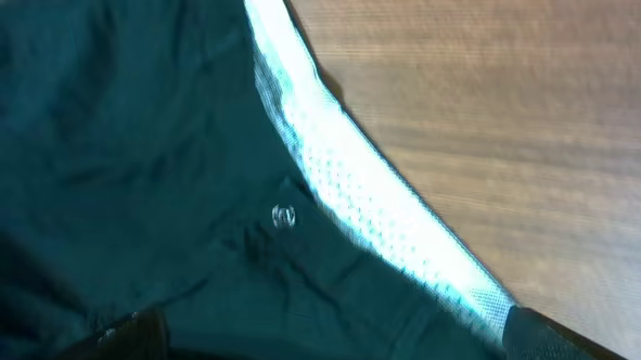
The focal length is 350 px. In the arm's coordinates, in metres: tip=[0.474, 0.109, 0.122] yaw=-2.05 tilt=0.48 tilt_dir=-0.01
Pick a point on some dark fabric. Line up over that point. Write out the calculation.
Dark fabric: at (150, 171)
Spot straight below the gripper: (391, 249)
Error right in the image ≈ -0.183 m
Error up in the image ≈ 0.050 m
Image right, in the arm's axes = (cos(yaw), sin(yaw)) = (cos(-2.05), sin(-2.05)) = (-0.461, -0.887)
Image up, in the arm's axes = (-sin(yaw), cos(yaw)) = (0.887, -0.461)
Move = error right × image right + error up × image up = -0.183 × (-0.461, -0.887) + 0.050 × (0.887, -0.461) = (0.129, 0.139) m
Goal = tip + move = (0.474, 0.109) + (0.129, 0.139) = (0.603, 0.248) m
Distance to move = √(0.129² + 0.139²) = 0.190 m
Already lined up (within 0.02 m)? 0.190 ≥ 0.02, so no
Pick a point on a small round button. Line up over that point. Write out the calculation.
Small round button: at (283, 213)
Spot straight below the gripper: (391, 249)
Error right in the image ≈ -0.072 m
Error up in the image ≈ 0.021 m
Image right, in the arm's axes = (cos(yaw), sin(yaw)) = (cos(-2.05), sin(-2.05)) = (-0.461, -0.887)
Image up, in the arm's axes = (-sin(yaw), cos(yaw)) = (0.887, -0.461)
Move = error right × image right + error up × image up = -0.072 × (-0.461, -0.887) + 0.021 × (0.887, -0.461) = (0.052, 0.054) m
Goal = tip + move = (0.474, 0.109) + (0.052, 0.054) = (0.526, 0.163) m
Distance to move = √(0.052² + 0.054²) = 0.075 m
Already lined up (within 0.02 m)? 0.075 ≥ 0.02, so no
